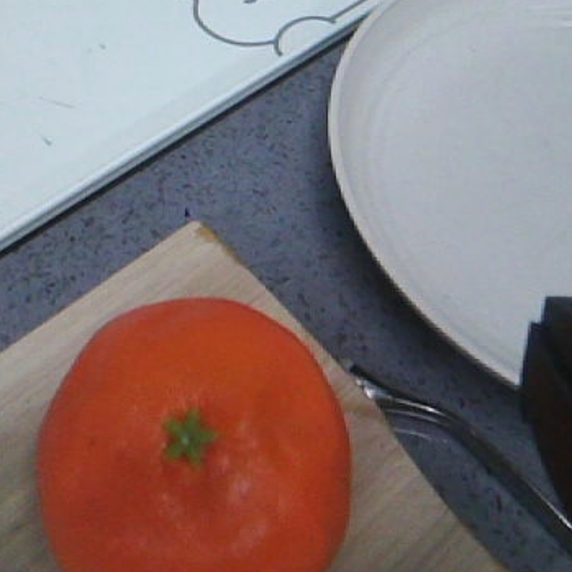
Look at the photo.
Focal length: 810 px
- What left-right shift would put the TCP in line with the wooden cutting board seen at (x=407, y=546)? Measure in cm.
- 3.9 cm to the right
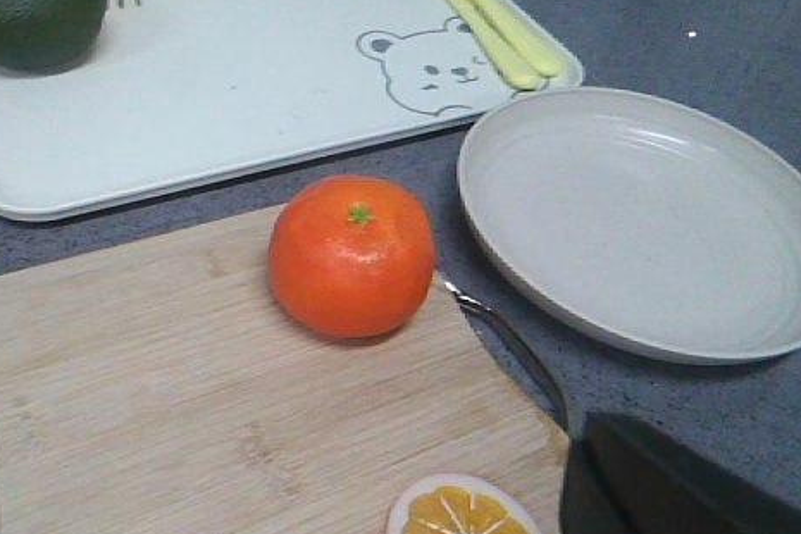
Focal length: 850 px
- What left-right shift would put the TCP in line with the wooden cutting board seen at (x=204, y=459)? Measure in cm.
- 2.6 cm to the left
